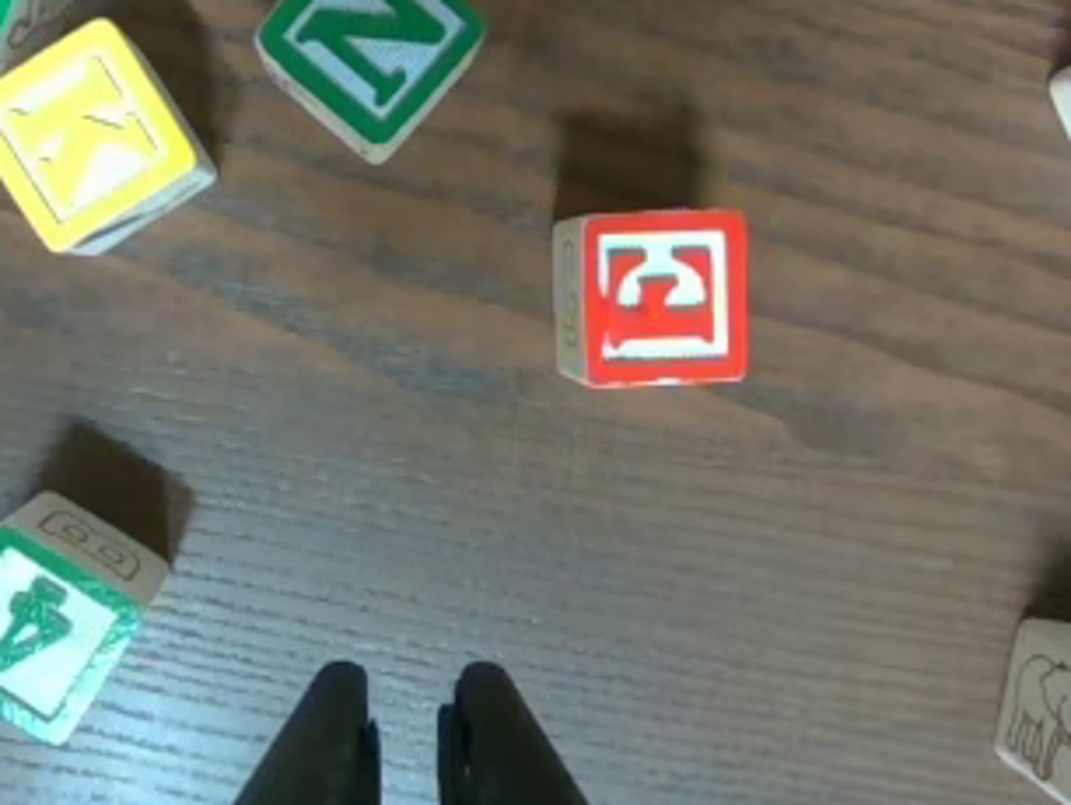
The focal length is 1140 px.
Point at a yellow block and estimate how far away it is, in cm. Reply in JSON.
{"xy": [78, 127], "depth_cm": 19.3}
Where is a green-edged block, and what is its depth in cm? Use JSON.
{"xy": [372, 33], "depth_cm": 19.4}
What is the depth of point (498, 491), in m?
0.23
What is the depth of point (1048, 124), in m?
0.23
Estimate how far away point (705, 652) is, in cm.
23.2
